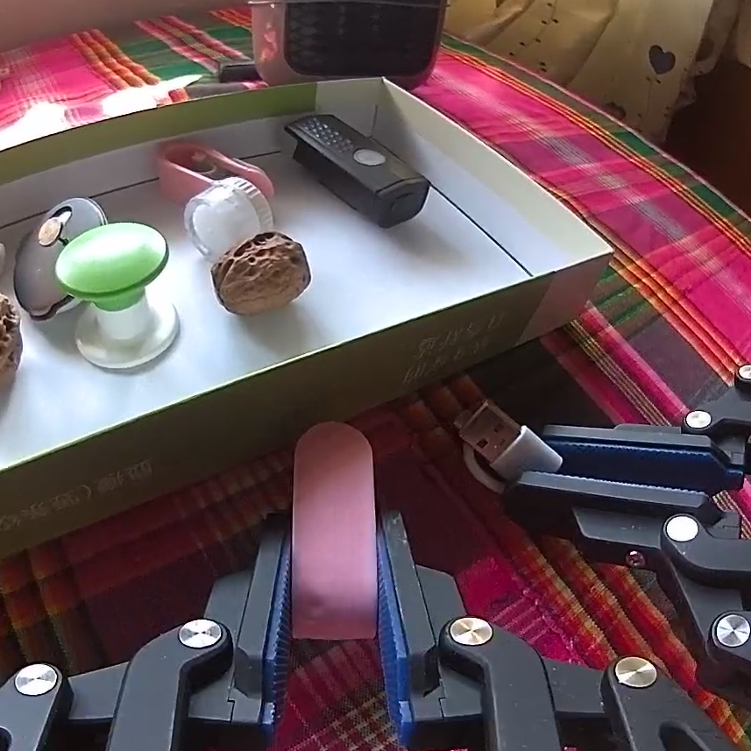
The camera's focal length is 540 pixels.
> Which is the more faraway one, the pink eraser at column 332, row 477 or the black remote at column 357, row 168?
A) the pink eraser
B) the black remote
B
> How long is the pink eraser at column 332, row 477, as best you can tell?
A) 2 cm
B) 5 cm
C) 21 cm
D) 10 cm
B
> More than 4 cm wide: is that true of the pink eraser at column 332, row 477?
A) No
B) Yes
A
